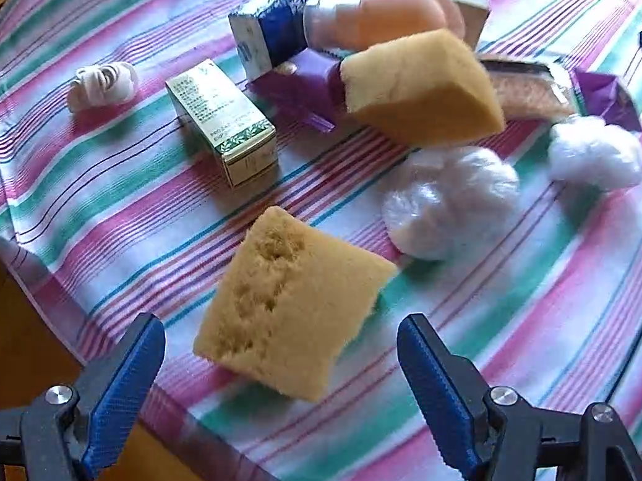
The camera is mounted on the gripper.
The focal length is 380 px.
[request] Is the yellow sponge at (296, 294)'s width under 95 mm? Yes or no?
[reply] Yes.
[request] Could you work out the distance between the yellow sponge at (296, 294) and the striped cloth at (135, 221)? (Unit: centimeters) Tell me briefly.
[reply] Between the yellow sponge at (296, 294) and the striped cloth at (135, 221), the distance is 10.8 cm.
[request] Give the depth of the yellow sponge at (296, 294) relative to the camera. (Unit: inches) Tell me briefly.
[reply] The distance between the lens and the yellow sponge at (296, 294) is 5.9 in.
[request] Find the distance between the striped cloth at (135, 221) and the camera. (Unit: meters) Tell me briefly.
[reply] The depth of the striped cloth at (135, 221) is 0.205 m.
